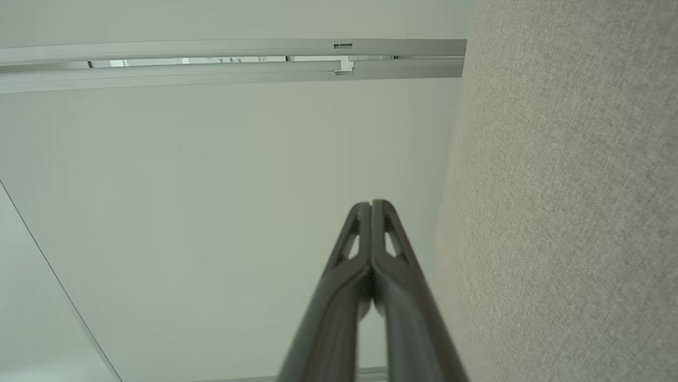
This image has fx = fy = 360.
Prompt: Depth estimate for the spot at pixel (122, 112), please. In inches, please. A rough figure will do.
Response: approximately 27 inches

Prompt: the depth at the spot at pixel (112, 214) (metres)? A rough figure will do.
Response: approximately 0.80 metres

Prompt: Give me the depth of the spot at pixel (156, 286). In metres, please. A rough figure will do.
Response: approximately 0.92 metres

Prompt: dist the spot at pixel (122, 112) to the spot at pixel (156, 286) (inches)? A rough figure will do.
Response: approximately 18 inches

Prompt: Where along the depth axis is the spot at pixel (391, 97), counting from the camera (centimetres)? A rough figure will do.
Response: approximately 67 centimetres

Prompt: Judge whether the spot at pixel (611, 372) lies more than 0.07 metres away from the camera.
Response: yes

